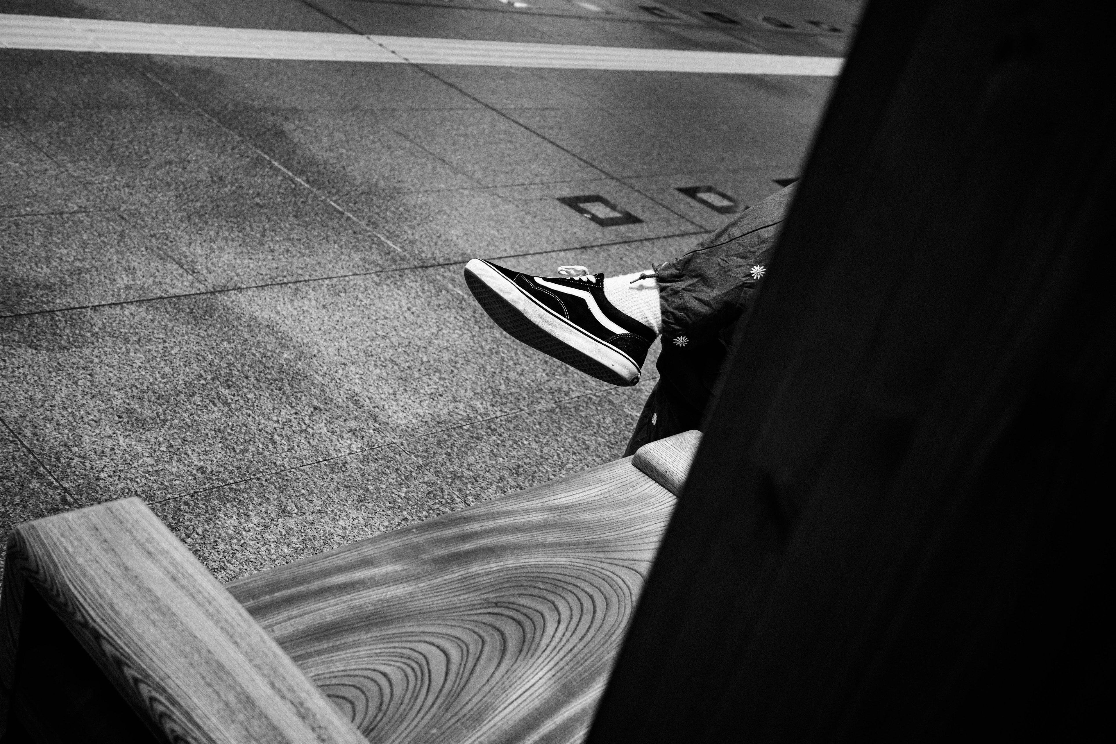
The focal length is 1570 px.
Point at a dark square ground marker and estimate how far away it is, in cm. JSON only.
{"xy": [599, 210], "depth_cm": 324.1}
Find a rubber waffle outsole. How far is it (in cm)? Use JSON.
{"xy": [537, 332], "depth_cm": 205.1}
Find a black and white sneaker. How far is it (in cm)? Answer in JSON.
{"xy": [564, 319], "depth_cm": 204.0}
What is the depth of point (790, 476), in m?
1.008
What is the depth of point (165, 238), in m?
2.532
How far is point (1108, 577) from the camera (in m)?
0.978
